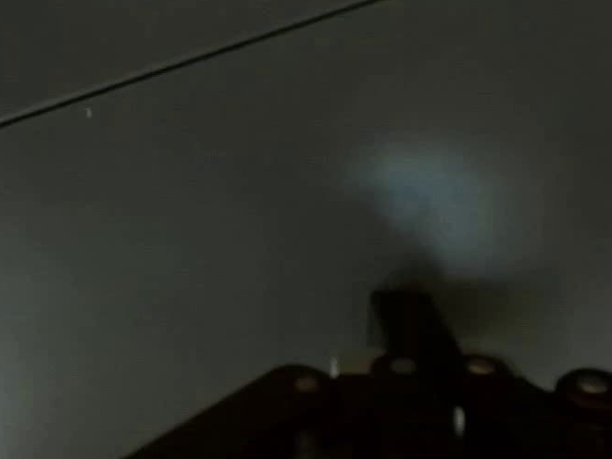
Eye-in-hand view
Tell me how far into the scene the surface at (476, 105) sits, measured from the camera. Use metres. 0.171 m
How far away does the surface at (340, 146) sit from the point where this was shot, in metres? 0.171 m
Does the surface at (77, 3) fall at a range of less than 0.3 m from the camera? yes
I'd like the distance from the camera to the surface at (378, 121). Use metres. 0.170 m
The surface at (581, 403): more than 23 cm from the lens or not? no
